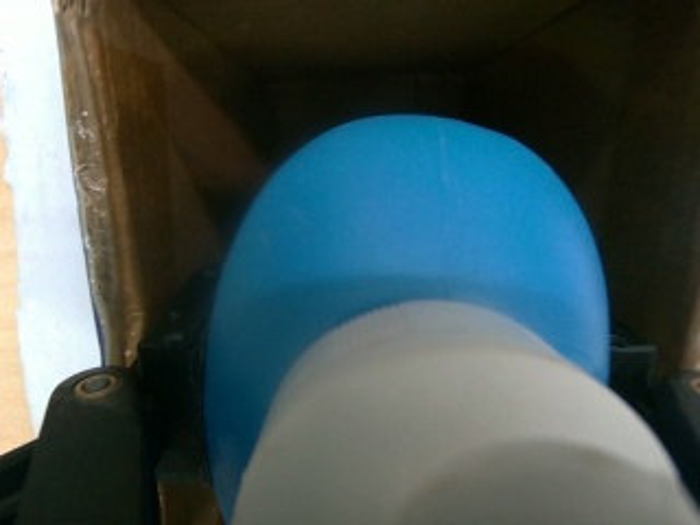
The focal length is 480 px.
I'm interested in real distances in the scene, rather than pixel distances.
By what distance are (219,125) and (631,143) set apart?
0.10 metres

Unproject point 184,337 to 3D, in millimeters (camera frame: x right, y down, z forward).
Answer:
(-29, 13, 82)

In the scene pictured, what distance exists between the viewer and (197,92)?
10.5 centimetres

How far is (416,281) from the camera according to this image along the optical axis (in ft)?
0.25

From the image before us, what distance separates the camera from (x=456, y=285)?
0.08m

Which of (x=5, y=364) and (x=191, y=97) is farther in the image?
(x=5, y=364)

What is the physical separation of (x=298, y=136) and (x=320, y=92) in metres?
0.02

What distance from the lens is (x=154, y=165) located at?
0.271 feet

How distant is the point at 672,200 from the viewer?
79 millimetres

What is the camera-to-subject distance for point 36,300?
243 millimetres

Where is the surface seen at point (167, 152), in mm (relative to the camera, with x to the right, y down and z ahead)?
(-35, -21, 89)

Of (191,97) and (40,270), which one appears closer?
(191,97)

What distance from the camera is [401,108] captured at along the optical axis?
222 millimetres

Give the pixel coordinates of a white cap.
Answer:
(447, 414)

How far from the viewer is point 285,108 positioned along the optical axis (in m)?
0.22

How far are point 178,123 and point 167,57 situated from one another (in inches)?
0.48

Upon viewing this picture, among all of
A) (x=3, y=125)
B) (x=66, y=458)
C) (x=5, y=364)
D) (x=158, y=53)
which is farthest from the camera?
(x=5, y=364)

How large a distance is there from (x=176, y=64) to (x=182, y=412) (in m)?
0.07
